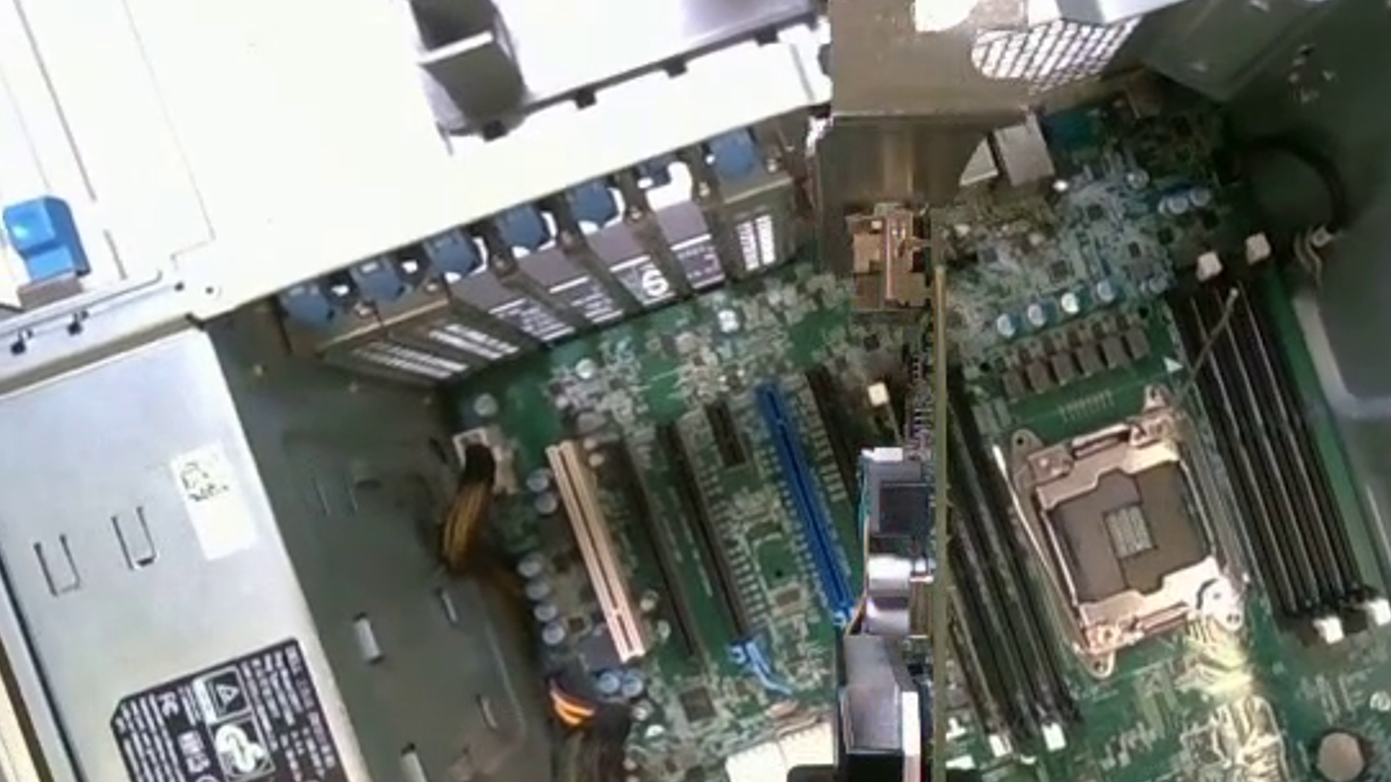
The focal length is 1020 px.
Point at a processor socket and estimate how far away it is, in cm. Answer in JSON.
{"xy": [1112, 513], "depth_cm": 39.6}
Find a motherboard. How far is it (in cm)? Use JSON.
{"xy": [1181, 695], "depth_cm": 39.9}
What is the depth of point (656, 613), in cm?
39.3
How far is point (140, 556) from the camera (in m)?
0.247
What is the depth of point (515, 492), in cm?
39.1
